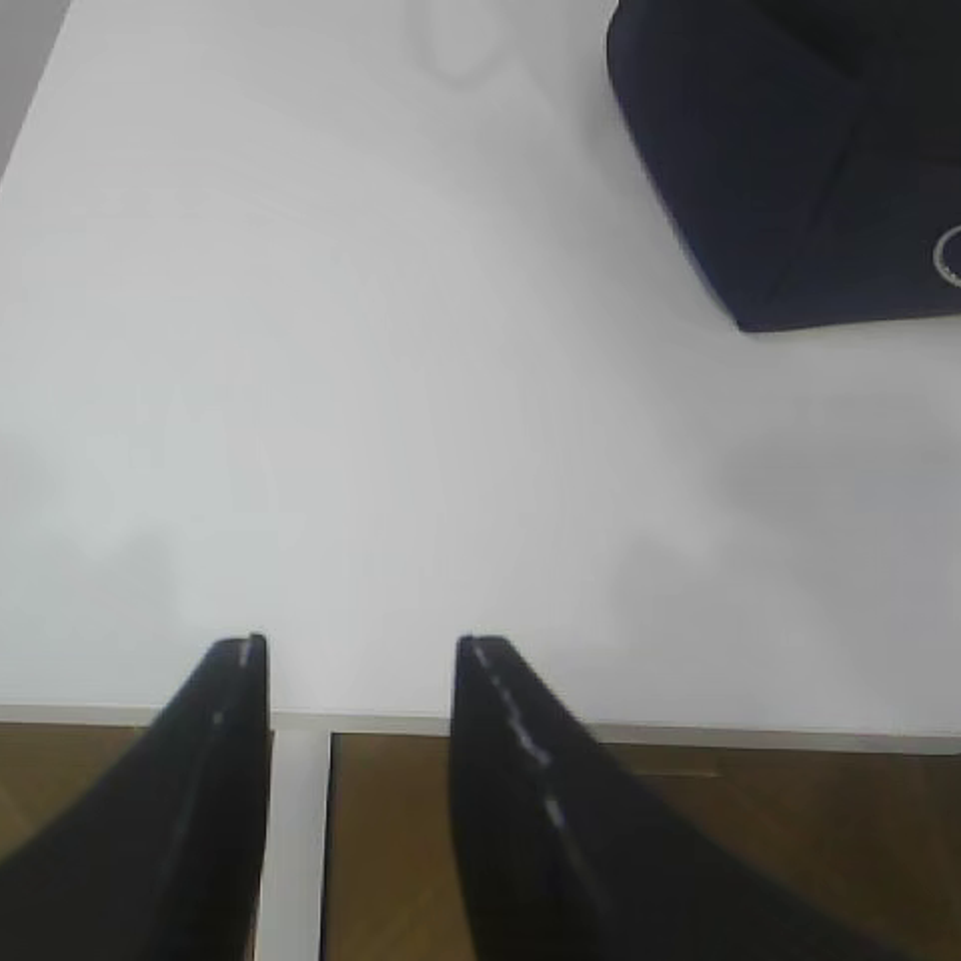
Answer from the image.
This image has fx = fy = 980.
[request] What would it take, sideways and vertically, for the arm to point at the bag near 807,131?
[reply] right 0.169 m, then up 0.050 m
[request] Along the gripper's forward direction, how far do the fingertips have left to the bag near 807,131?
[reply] 0.288 m
